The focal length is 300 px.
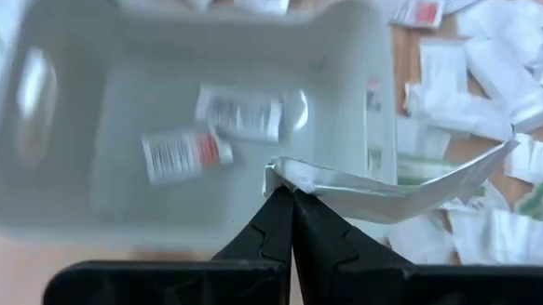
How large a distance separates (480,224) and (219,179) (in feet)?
0.607

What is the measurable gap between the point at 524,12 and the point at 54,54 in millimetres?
355

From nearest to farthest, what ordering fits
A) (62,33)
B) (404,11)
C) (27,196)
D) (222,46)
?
1. (27,196)
2. (62,33)
3. (222,46)
4. (404,11)

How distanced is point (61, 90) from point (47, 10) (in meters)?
0.045

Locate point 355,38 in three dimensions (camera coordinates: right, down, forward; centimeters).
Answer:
(5.2, -7.1, 18.9)

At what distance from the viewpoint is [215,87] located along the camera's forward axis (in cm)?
23.1

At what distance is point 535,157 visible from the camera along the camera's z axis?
22.6 cm

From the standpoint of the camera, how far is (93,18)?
18.9cm

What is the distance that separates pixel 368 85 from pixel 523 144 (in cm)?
14.6

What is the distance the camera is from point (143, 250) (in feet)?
0.684

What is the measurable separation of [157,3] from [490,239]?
30.2 centimetres

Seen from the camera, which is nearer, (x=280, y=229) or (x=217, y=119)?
(x=280, y=229)

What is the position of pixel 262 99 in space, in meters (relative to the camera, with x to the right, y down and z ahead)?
(-0.007, -0.040, 0.231)

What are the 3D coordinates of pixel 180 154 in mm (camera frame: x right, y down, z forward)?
(-66, 2, 215)

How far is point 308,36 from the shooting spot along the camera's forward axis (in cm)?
20.3

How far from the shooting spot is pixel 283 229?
0.241 feet

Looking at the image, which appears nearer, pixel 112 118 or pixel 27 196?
pixel 27 196

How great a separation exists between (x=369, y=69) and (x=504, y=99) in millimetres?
135

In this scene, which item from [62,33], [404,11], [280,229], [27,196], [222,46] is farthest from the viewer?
[404,11]

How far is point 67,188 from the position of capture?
17.9 cm

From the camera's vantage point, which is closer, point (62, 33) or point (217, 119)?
point (62, 33)

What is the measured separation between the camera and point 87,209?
0.189 meters

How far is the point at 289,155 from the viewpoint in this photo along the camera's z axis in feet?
0.731
